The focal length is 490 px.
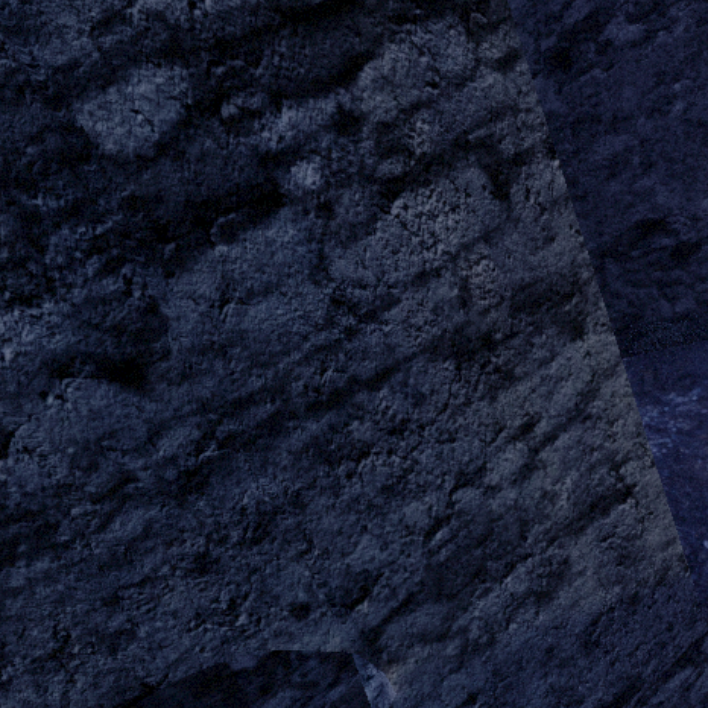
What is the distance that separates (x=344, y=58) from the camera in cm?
107

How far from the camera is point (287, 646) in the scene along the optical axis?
1418 mm

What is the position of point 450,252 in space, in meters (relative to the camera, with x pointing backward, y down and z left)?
(-1.26, -0.27, -0.26)

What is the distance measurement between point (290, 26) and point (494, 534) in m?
1.50

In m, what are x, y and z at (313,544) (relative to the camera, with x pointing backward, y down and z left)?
(-1.36, 0.51, 0.10)

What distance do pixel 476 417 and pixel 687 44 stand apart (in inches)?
149

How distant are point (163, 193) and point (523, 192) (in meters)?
0.90

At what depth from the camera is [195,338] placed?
1.14 m

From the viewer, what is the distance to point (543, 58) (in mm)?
3602

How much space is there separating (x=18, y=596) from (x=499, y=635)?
4.55ft

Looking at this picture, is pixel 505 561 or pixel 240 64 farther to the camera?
pixel 505 561

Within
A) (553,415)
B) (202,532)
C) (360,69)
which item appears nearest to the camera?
(360,69)

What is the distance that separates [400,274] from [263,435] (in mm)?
528

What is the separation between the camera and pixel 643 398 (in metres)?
4.10

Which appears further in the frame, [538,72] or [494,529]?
[538,72]

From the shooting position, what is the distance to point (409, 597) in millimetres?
1510

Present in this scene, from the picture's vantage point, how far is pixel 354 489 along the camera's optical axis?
136cm

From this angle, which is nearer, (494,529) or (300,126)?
(300,126)

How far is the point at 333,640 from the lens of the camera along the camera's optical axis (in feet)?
4.79

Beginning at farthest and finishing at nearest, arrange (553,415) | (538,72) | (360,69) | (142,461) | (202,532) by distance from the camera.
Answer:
1. (538,72)
2. (553,415)
3. (202,532)
4. (142,461)
5. (360,69)

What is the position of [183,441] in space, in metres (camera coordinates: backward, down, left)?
(-1.19, 0.20, 0.39)

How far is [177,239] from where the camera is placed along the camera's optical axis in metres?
1.07

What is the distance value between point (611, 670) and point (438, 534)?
1143 millimetres
